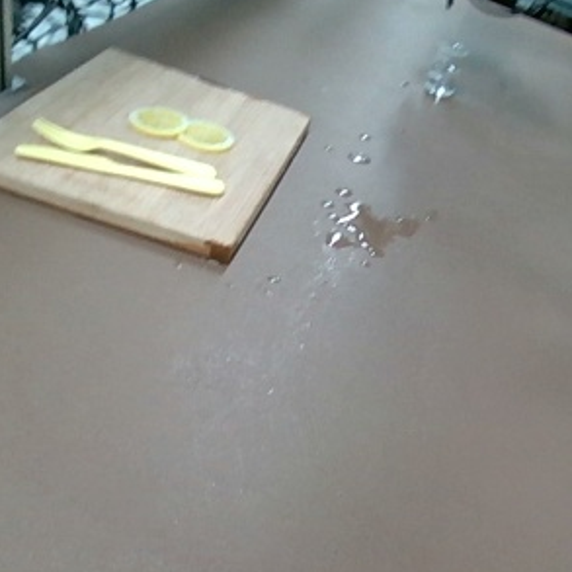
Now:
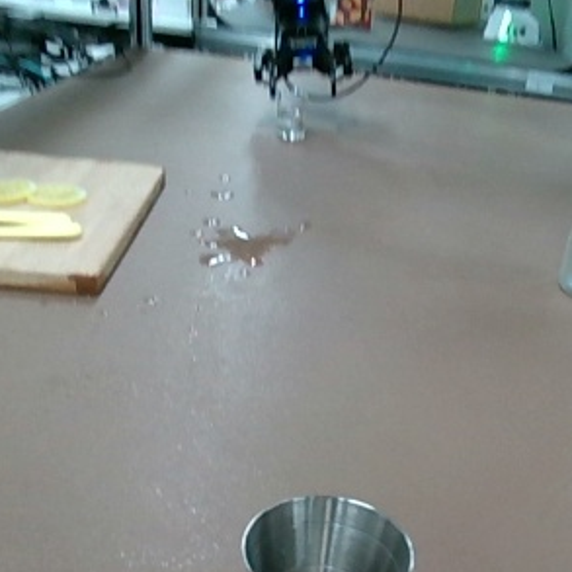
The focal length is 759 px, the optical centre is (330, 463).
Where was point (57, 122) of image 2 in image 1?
[214, 27]
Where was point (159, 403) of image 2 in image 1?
[266, 402]
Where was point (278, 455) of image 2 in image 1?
[360, 484]
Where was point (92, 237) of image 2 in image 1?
[232, 196]
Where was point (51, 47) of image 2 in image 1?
out of view
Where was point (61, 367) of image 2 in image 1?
[185, 343]
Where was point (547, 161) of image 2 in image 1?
out of view
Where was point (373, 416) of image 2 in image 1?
[452, 460]
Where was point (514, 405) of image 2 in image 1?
out of view
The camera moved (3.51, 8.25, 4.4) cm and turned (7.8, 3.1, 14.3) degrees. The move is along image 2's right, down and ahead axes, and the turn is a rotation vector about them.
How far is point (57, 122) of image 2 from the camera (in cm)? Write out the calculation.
Same point in image 1: (214, 27)
Lens distortion: small
With the camera's turn undone = (214, 27) rotated by (-7.8, -3.1, -14.3) degrees = (93, 194)
Parallax in y = 194 − 122 = 72 px
Pixels from centre = 194 − 463 = -269 px
Depth = (focal length × move down − pixels from centre × move ahead) / parallax = (759 × 8.25 − (-269) × 4.4) / 72 = (6261.75 − (-1183.6)) / 72 = 7445.35 / 72 = 103.4 cm
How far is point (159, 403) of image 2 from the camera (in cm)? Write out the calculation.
Same point in image 1: (266, 402)
Lens distortion: small
With the camera's turn undone = (266, 402) rotated by (-7.8, -3.1, -14.3) degrees = (224, 527)
Parallax in y = 527 − 403 = 124 px
Pixels from centre = 527 − 463 = 64 px
Depth = (focal length × move down − pixels from centre × move ahead) / parallax = (759 × 8.25 − 64 × 4.4) / 124 = (6261.75 − 281.6) / 124 = 5980.15 / 124 = 48.2 cm
